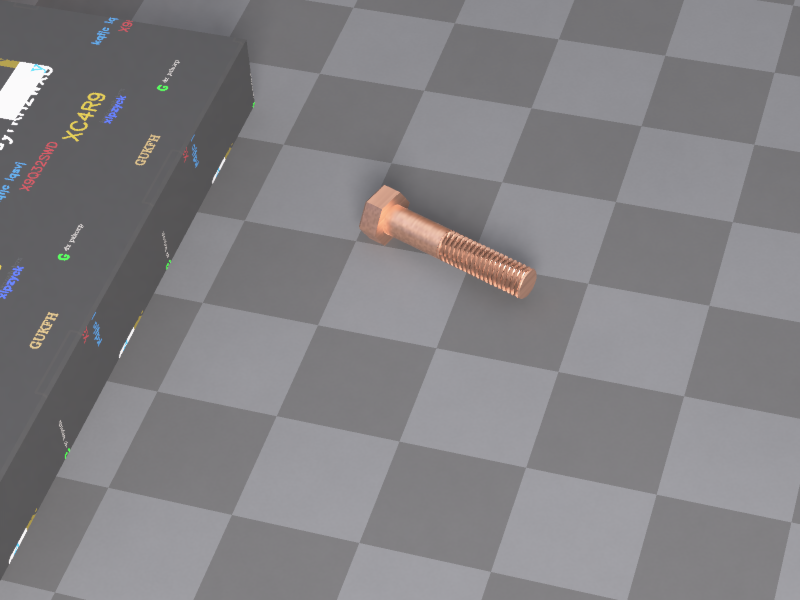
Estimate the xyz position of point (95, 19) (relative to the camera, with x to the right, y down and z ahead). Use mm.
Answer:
(-80, -73, 534)

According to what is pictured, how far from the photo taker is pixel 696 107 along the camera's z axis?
534 mm

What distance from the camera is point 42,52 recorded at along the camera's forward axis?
52.5cm

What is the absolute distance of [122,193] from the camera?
1.598ft

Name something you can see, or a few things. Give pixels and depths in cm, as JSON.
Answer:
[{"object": "bolt", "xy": [442, 243], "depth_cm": 49.1}]

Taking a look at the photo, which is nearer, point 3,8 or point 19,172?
point 19,172

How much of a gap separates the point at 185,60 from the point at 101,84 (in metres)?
0.022

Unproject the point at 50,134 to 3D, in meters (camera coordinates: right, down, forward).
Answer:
(-0.086, -0.041, 0.503)

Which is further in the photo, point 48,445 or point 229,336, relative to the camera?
point 229,336

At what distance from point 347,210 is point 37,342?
95 mm

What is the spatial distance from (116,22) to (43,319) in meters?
0.106

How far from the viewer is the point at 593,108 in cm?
53.6

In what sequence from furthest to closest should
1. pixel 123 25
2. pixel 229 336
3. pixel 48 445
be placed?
pixel 123 25 → pixel 229 336 → pixel 48 445

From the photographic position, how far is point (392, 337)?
48.2 centimetres

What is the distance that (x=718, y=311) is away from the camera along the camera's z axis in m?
0.483

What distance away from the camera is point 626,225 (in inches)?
19.87

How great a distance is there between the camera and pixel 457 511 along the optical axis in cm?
44.6

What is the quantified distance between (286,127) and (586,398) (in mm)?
121
